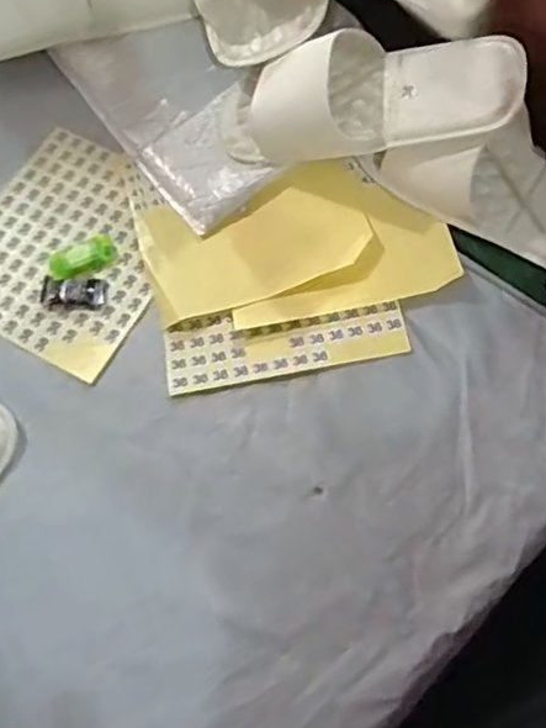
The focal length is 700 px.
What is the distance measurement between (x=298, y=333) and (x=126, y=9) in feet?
0.97

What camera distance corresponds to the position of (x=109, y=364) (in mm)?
507

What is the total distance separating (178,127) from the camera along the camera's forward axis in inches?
22.19

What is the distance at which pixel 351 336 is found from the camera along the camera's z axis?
1.621 ft

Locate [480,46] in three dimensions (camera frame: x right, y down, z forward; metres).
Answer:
(0.147, -0.226, 0.467)

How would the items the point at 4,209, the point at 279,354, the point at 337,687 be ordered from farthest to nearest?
the point at 4,209
the point at 279,354
the point at 337,687

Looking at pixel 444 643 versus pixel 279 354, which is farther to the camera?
pixel 279 354

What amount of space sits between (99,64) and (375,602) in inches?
18.28

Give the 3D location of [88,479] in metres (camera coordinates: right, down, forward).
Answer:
(-0.120, 0.074, 0.484)

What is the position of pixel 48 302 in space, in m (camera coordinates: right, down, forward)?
(-0.163, -0.046, 0.526)

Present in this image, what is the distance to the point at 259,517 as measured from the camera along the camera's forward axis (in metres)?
0.46

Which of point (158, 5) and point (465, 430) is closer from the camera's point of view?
point (465, 430)

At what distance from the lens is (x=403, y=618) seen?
43.7 cm

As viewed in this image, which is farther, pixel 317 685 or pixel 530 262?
pixel 530 262

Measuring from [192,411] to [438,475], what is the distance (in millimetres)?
168

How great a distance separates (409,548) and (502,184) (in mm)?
270

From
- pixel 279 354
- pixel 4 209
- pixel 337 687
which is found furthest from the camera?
pixel 4 209

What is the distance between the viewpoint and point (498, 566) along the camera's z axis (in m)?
0.44

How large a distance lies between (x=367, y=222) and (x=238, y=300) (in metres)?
0.11

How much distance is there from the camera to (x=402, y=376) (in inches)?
18.96

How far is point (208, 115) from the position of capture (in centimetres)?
56.2

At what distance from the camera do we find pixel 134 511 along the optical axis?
473mm
